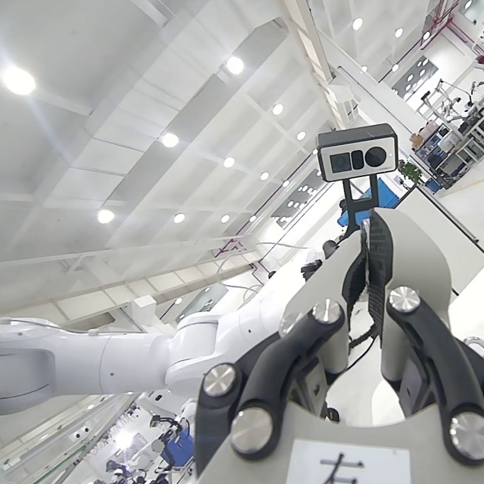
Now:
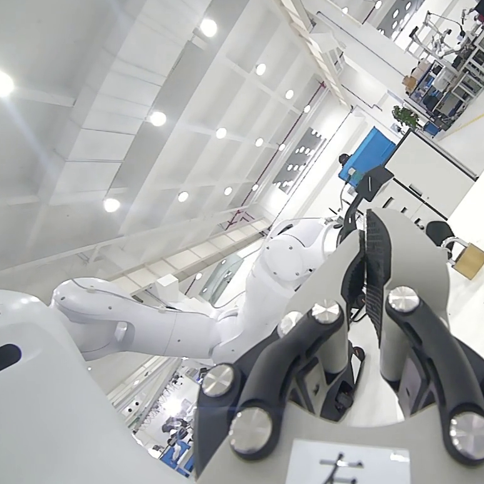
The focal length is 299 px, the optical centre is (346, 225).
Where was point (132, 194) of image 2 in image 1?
[129, 209]
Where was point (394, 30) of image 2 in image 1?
[407, 92]
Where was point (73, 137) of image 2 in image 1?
[81, 145]
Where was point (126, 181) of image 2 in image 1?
[125, 195]
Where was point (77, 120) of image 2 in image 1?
[89, 129]
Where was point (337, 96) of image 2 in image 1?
hidden
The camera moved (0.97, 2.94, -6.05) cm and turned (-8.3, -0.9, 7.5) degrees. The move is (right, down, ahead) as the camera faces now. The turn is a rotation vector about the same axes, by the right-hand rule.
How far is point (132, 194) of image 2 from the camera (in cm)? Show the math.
Same point in image 1: (129, 209)
Lens distortion: too large to triangulate
Depth by eye: about 455.0 cm
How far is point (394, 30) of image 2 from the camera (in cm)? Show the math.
Same point in image 1: (407, 92)
Lens distortion: small
Corrected for the turn = (407, 92) rotated by (8.3, 0.9, -7.5) degrees = (395, 28)
Parallax in y = 28 - 30 = -2 px, too small to triangulate
Depth by eye: about 646.7 cm
